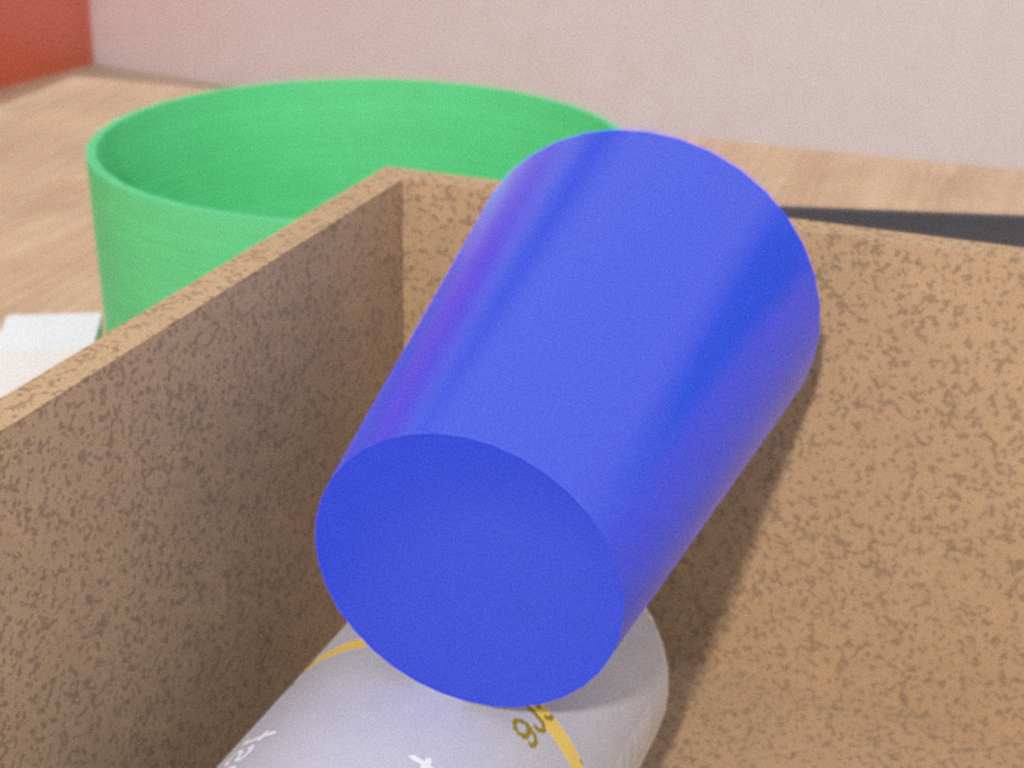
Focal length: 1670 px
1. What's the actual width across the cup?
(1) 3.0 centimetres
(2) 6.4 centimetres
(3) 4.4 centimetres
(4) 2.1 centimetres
(2) 6.4 centimetres
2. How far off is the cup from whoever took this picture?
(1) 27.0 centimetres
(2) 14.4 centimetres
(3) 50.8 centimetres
(1) 27.0 centimetres
